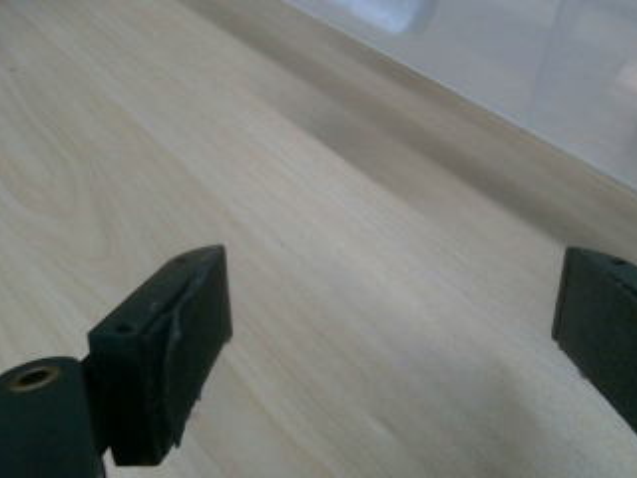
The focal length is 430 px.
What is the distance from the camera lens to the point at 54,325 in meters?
0.158

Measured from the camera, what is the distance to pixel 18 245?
0.589ft

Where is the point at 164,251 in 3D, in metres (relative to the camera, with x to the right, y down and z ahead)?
(-0.057, 0.005, 0.166)

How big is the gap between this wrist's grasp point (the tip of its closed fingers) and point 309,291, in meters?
0.042

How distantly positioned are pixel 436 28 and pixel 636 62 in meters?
0.088

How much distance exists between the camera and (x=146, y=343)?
6.5 cm

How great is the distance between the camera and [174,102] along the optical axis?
209mm

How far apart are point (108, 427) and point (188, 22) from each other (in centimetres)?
23.1

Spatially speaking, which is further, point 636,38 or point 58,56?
point 58,56

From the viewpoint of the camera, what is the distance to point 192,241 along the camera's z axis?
0.543 ft

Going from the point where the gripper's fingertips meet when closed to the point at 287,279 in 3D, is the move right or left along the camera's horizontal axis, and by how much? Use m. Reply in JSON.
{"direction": "left", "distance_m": 0.028}

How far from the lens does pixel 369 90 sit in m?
0.190

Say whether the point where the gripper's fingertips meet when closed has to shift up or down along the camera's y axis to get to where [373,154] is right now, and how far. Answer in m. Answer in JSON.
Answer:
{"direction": "up", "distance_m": 0.040}

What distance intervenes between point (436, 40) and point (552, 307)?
13.6cm

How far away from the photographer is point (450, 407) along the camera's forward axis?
12.1 centimetres

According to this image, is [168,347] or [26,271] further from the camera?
[26,271]

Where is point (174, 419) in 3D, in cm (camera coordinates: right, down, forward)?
(-2.3, 2.9, 7.1)

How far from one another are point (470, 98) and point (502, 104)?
13 mm

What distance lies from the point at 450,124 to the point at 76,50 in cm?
20.8

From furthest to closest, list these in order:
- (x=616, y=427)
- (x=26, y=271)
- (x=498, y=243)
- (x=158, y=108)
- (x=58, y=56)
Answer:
(x=58, y=56) → (x=158, y=108) → (x=26, y=271) → (x=498, y=243) → (x=616, y=427)

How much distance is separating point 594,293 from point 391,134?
11.1 cm

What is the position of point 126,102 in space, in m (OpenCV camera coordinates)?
(-0.092, -0.066, 0.215)

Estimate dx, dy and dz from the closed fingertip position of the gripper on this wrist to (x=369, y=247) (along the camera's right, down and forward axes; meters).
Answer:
(0.000, -0.003, 0.040)

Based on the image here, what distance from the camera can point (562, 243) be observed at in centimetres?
13.9

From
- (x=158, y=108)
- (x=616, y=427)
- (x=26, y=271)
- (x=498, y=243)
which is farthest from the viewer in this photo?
(x=158, y=108)

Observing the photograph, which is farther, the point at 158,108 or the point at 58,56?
the point at 58,56

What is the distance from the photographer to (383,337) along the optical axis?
5.30 inches
